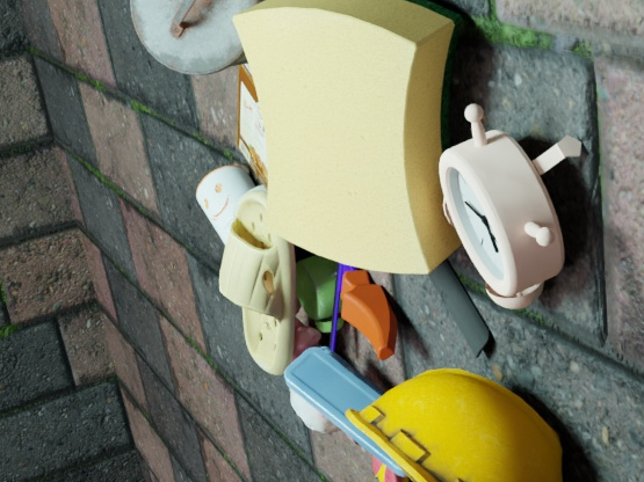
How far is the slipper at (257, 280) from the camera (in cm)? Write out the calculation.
Opposite edges: (259, 186), (269, 374)
True span across the view ≈ 23.4 cm
Span in pixels = sqrt((269 - 259)^2 + (374 - 186)^2) = 188 px
Focal length ≈ 1060 px
Distance = focal length * true span / span in pixels = 1060 * 23.4 / 188 = 131.9 cm
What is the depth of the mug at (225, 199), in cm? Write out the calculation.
Opposite edges: (245, 168), (213, 228)
True span across the view ≈ 9.7 cm
Span in pixels = sqrt((245 - 213)^2 + (228 - 168)^2) = 68 px
Distance = focal length * true span / span in pixels = 1060 * 9.7 / 68 = 151.2 cm
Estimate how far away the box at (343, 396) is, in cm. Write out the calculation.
Opposite edges: (284, 376), (407, 475)
True span across the view ≈ 18.9 cm
Span in pixels = sqrt((407 - 284)^2 + (475 - 376)^2) = 158 px
Distance = focal length * true span / span in pixels = 1060 * 18.9 / 158 = 126.8 cm
